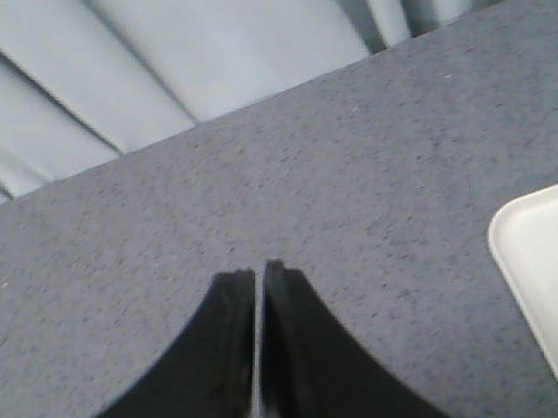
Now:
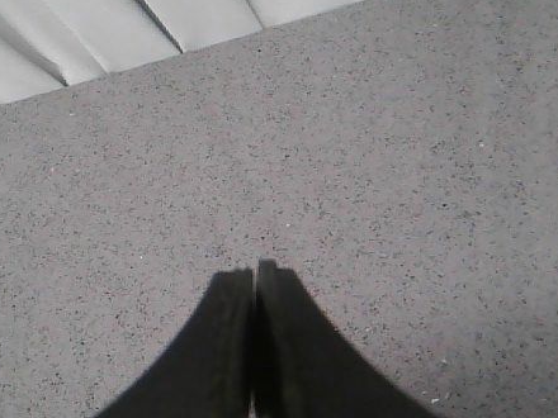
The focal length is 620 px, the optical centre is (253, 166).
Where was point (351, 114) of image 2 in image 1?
[289, 202]
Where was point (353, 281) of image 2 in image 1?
hidden
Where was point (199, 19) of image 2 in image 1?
[135, 123]
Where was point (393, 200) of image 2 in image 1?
[336, 285]
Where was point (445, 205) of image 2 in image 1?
[386, 285]
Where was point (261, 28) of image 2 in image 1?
[195, 124]
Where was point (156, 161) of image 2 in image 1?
[107, 267]
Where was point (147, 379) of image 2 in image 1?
on the gripper
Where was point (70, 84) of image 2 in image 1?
[15, 196]
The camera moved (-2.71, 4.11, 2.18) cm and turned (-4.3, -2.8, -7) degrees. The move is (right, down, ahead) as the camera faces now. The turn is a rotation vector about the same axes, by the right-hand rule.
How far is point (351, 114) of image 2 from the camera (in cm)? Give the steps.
In image 1: (289, 202)
Lens distortion: small
With the camera's turn undone = (289, 202) rotated by (4.3, 2.8, 7) degrees = (318, 162)
Disparity in y = 162 - 114 = 48 px
Pixels from centre = 162 - 166 = -4 px
Depth = (focal length * move down - pixels from centre * move ahead) / disparity = (620 * 4.11 - (-4) * 2.18) / 48 = (2548.2 - (-8.72)) / 48 = 2556.92 / 48 = 53.3 cm
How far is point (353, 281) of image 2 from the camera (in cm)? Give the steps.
In image 1: hidden, so can't triangulate
Depth ~ 45.9 cm
